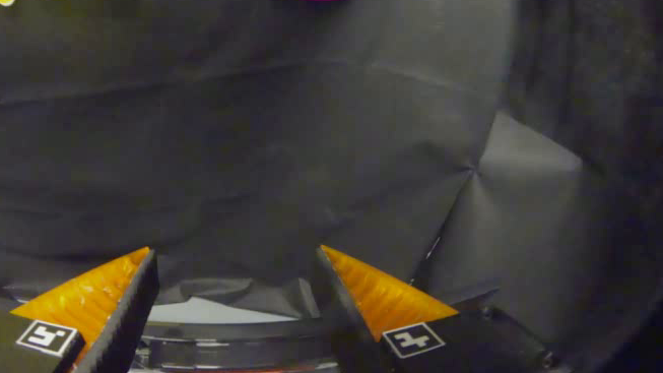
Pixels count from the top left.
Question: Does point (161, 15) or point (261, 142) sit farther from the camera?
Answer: Point (261, 142).

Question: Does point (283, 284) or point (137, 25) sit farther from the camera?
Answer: Point (283, 284).

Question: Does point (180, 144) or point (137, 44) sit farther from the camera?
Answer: Point (180, 144).

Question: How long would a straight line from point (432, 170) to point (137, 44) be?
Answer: 53.9 cm.

